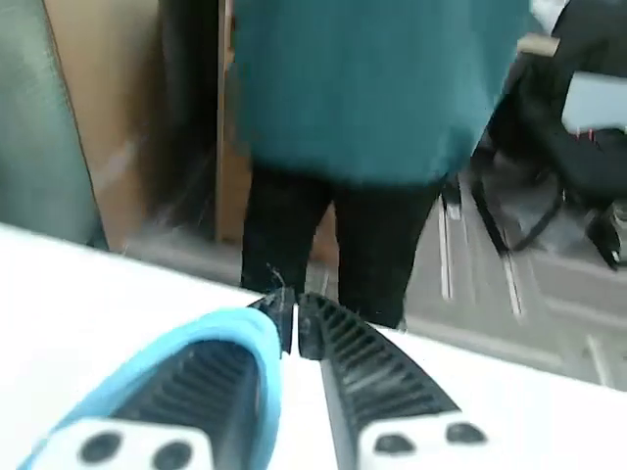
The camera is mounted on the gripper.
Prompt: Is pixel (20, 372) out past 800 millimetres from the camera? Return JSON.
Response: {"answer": false}

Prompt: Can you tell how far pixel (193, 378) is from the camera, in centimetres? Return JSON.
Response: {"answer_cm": 9.5}

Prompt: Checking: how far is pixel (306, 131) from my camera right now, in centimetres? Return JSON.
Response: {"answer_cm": 62.5}

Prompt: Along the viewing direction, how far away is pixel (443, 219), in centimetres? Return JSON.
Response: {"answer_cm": 180.5}

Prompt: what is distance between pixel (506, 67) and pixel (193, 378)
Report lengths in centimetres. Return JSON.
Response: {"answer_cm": 59.6}

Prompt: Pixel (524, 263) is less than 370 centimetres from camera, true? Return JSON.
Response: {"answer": true}

